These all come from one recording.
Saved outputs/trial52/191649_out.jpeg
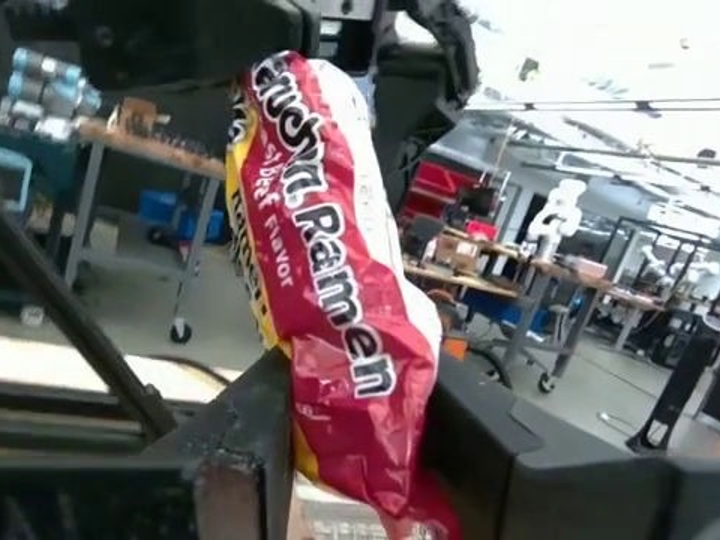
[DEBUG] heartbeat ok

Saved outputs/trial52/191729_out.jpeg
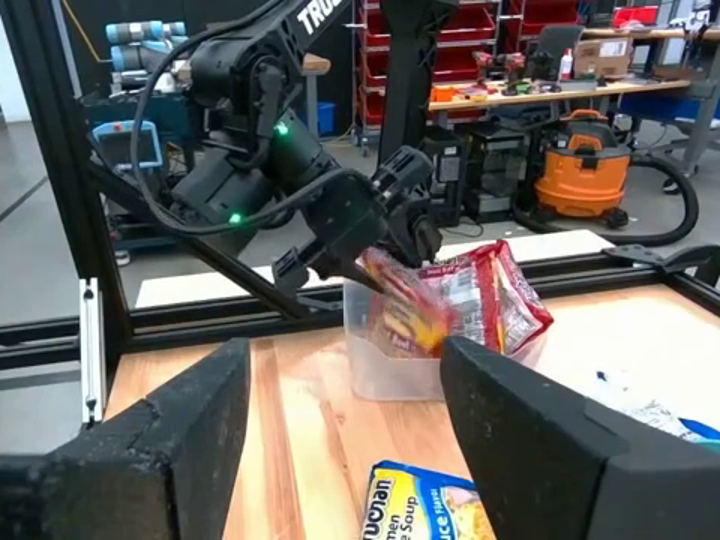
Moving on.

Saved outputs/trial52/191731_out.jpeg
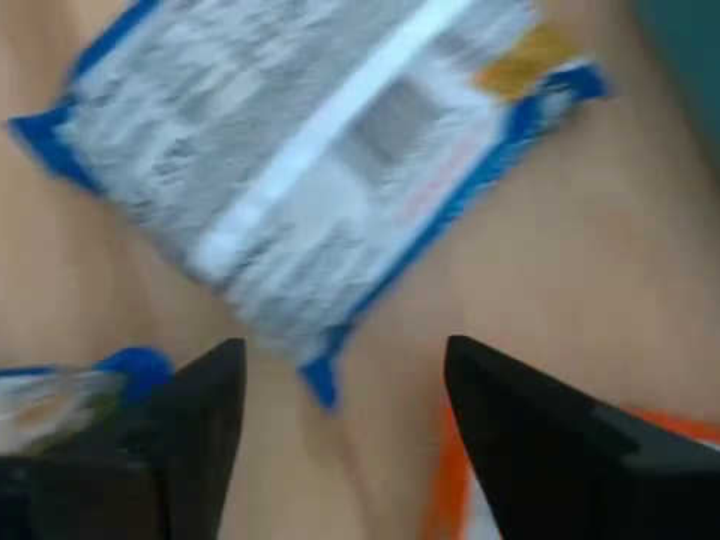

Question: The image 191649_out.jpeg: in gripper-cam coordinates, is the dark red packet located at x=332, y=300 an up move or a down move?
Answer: Up, in the camera frame.

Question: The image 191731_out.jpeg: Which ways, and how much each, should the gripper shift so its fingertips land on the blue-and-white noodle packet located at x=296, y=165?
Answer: 0.011 m left, 0.039 m up and 0.020 m forward in the gripper frame.

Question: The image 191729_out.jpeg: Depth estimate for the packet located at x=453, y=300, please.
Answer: 0.459 m.

